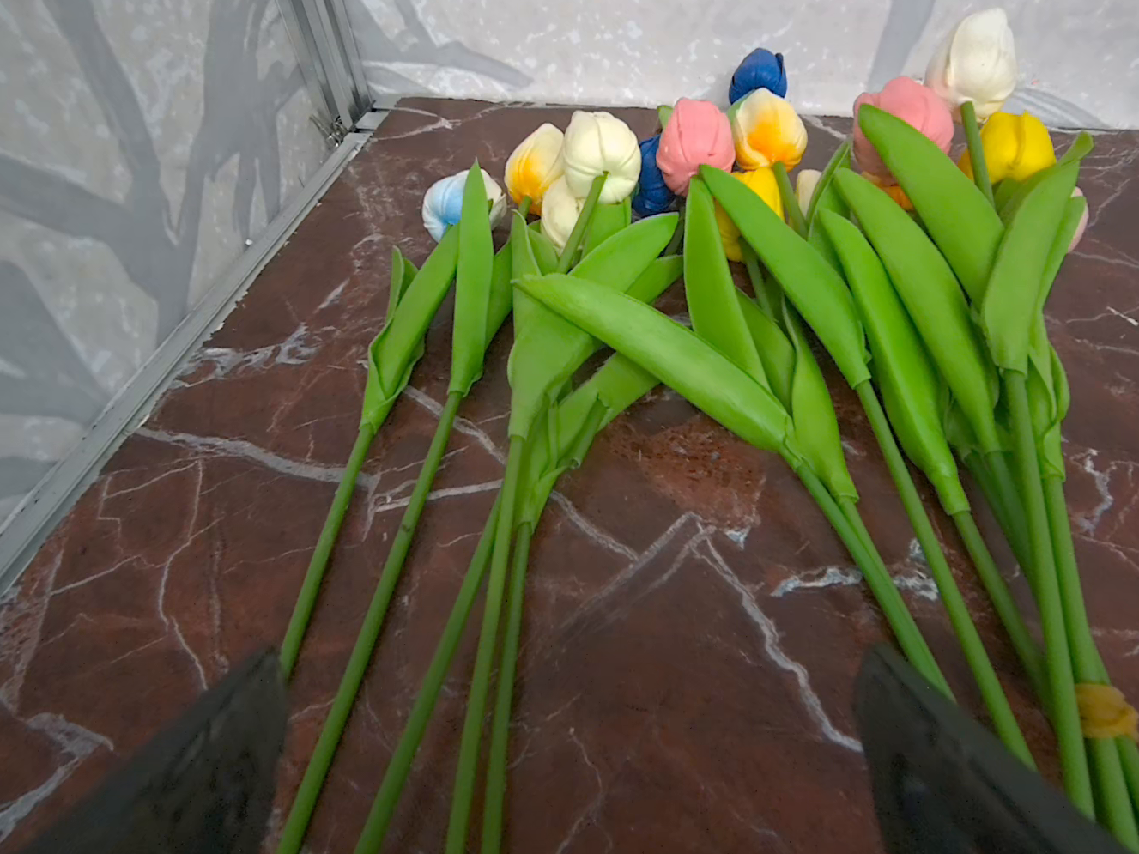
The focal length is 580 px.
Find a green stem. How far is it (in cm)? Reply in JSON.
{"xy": [364, 433], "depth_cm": 21.4}
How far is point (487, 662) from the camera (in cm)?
16.0
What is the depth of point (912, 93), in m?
0.245
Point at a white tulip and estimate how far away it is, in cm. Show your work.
Position in the image: (971, 69)
Edges: (949, 35), (1013, 89)
Apparent span = √((1013 - 949)² + (89 - 35)²) = 84 px
Actual span ≈ 3.4 cm
Depth = focal length · actual span / apparent span = 580 · 3.4 / 84 = 23.5 cm
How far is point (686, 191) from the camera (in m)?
0.270
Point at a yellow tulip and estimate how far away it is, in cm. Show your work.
Position in the image: (1016, 141)
Edges: (984, 151), (1050, 137)
Apparent span = √((1050 - 984)² + (151 - 137)²) = 67 px
Actual span ≈ 2.7 cm
Depth = focal length · actual span / apparent span = 580 · 2.7 / 67 = 23.4 cm
